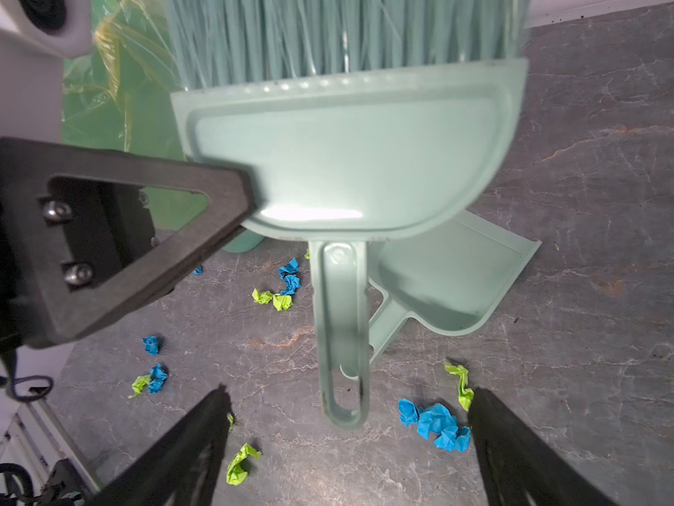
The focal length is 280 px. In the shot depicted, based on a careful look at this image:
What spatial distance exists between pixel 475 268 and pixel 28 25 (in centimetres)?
32.2

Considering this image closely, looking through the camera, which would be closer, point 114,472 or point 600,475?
point 600,475

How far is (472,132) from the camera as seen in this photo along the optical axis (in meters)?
0.085

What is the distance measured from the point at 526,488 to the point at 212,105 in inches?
5.50

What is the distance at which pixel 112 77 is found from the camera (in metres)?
0.212

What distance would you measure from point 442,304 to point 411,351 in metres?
0.054

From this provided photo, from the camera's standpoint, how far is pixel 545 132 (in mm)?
293

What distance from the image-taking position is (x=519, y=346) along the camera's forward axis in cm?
24.6

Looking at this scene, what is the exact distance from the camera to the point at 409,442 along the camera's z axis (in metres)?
0.264

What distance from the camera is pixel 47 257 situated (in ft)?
0.329

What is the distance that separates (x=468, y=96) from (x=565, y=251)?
0.798 ft

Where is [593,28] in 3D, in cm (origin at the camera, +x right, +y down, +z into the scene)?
(29.5, -24.2, 30.4)

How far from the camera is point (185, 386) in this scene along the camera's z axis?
0.416m

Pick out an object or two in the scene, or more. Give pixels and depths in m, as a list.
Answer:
- brush [356,152]: 0.094 m
- table [619,220]: 0.239 m
- dustpan [453,281]: 0.289 m

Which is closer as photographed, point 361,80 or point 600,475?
point 361,80

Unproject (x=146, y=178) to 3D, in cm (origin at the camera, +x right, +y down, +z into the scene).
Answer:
(-6.8, -2.5, 10.4)

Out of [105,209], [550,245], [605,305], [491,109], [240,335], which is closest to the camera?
[491,109]

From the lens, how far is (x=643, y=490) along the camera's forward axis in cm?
18.8
